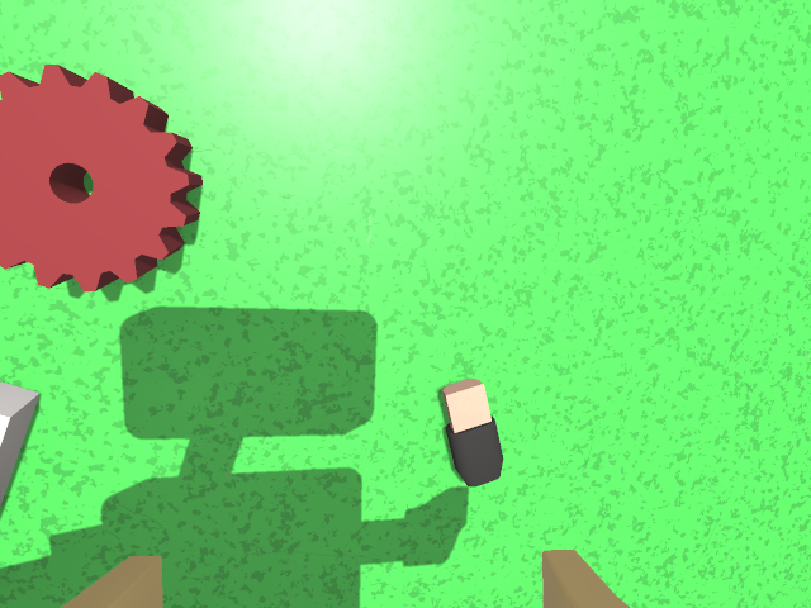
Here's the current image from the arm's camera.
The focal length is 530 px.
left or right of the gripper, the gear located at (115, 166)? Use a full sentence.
In the photo, the gear located at (115, 166) is found to the left of the gripper.

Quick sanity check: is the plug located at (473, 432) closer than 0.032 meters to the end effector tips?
No.

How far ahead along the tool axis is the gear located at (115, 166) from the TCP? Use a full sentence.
Ignoring sideways offset, the gear located at (115, 166) is ahead of the fingertips along the approach axis by 0.5 centimeters.

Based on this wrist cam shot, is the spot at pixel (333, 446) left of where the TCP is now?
Yes.

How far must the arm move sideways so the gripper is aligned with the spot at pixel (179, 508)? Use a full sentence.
Laterally, the spot at pixel (179, 508) lies away from the gripper tips by 6.0 centimeters to the left.

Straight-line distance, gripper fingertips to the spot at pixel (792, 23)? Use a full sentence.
The straight-line distance between the gripper tips and the spot at pixel (792, 23) is 21.6 centimeters.

